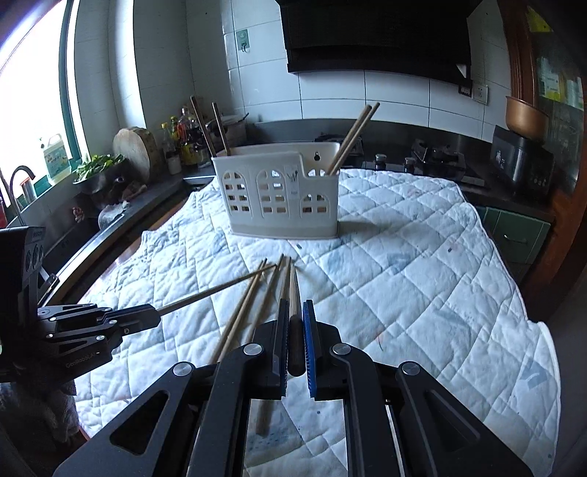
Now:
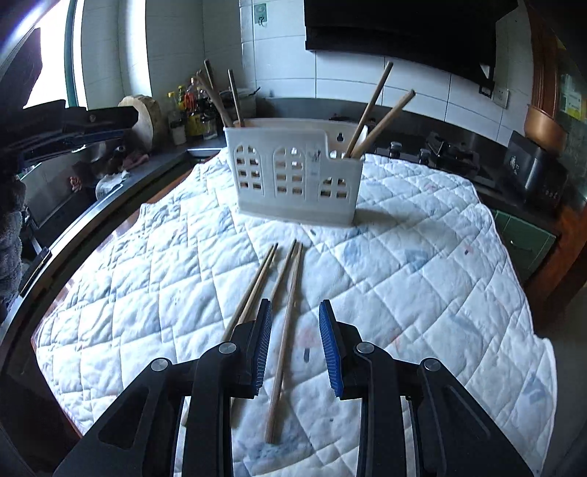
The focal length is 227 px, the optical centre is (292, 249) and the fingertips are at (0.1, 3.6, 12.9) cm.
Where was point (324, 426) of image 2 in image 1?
[312, 418]
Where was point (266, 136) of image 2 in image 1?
[248, 162]
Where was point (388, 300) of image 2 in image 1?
[370, 301]
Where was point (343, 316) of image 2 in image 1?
[326, 317]
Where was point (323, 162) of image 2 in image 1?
[301, 181]
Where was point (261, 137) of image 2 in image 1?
[244, 164]
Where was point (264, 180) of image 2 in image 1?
[251, 202]
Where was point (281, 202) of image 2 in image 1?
[268, 222]
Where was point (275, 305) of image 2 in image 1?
[264, 312]
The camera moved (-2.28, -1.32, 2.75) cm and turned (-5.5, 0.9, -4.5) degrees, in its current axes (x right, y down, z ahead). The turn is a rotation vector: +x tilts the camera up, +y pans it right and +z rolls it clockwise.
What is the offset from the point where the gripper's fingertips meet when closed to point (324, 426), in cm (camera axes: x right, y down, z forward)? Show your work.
In image 1: (312, 418)
Lens distortion: too large to triangulate
Depth by eye ≈ 14.5 cm
Right of the camera ≈ 2.6 cm
Down from the camera ≈ 14.7 cm
Offset = (right, down, depth) − fingertips = (2.6, 14.7, 14.5) − (0.1, 3.6, 12.9) = (2.5, 11.1, 1.6) cm
Between the fingers? no
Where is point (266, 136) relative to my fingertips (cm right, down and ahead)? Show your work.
In image 1: (248, 162)
Lens distortion: small
With the camera's turn undone = (248, 162) rotated by (5.5, -0.9, 4.5) degrees = (250, 132)
Shift in x = 250 − 266 = -16 px
Pixels from centre = 250 − 292 = -42 px
Depth = (focal length × move right − pixels from centre × move ahead) ÷ shift = (227 × (-2.28) − (-42) × 2.75) ÷ (-16) = (-517.56 − (-115.5)) ÷ (-16) = -402.06 ÷ (-16) = 25.1 cm
Right of the camera ≈ -3.2 cm
Down from the camera ≈ -13.9 cm
Offset = (right, down, depth) − fingertips = (-3.2, -13.9, 25.1) − (0.1, 3.6, 12.9) = (-3.3, -17.5, 12.2) cm
Between the fingers? no
